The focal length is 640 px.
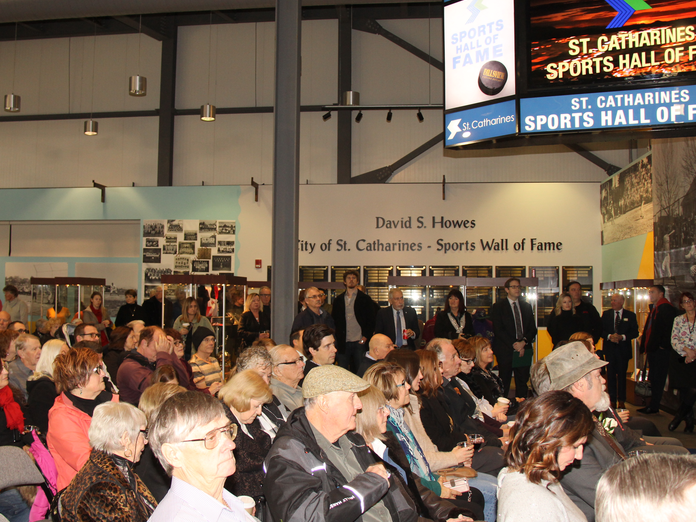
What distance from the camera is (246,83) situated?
50.1 ft

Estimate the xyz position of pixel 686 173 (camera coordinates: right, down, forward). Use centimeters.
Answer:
(457, -118, 898)

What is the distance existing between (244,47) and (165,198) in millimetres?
4137

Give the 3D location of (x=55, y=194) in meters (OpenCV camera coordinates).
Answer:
(-7.09, -1.62, 15.12)

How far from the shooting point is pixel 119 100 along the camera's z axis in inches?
610

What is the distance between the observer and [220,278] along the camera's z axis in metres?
9.94

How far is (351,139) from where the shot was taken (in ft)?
48.9

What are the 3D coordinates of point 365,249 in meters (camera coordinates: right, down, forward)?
(0.38, -0.26, 14.36)

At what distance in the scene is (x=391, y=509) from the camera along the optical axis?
2.87 metres

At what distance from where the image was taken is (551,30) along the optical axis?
5722 millimetres

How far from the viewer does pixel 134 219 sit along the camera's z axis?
14.9 metres

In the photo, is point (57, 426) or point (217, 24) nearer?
point (57, 426)

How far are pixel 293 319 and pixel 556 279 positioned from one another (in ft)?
28.9

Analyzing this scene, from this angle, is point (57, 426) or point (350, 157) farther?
point (350, 157)

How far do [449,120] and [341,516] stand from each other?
467 centimetres

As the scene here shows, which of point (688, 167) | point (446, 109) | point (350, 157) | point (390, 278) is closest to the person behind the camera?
point (446, 109)

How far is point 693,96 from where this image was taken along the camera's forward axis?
5.20m

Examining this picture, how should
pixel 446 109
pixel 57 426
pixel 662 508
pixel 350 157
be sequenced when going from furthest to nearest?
pixel 350 157 > pixel 446 109 > pixel 57 426 > pixel 662 508

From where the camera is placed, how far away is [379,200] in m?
14.5

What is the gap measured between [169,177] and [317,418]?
13.2 m

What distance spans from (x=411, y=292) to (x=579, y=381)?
358 inches

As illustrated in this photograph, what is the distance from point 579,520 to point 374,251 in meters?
12.1
